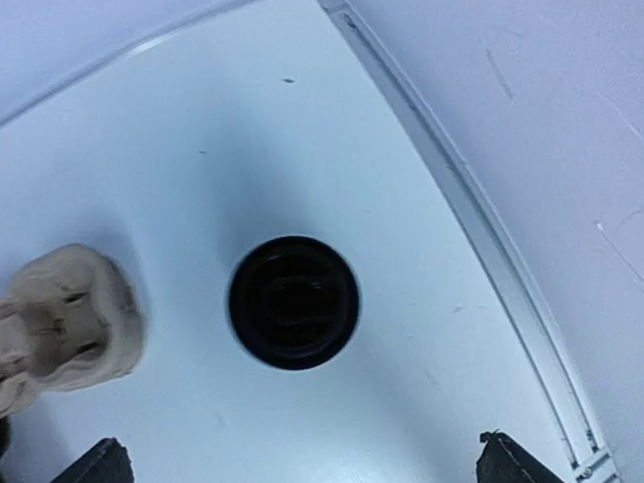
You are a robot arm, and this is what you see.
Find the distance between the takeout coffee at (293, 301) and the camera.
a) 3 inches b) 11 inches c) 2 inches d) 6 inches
b)

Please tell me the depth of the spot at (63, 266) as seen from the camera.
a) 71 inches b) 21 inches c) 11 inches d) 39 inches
c)

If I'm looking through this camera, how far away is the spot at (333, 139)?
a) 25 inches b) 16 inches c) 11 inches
b)

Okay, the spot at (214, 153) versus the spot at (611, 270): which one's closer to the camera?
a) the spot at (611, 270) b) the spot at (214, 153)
a)

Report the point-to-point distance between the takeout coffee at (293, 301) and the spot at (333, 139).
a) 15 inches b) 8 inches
b)

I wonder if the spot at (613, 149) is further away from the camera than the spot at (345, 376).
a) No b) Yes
a)

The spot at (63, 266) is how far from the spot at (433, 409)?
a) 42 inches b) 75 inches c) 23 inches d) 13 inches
d)

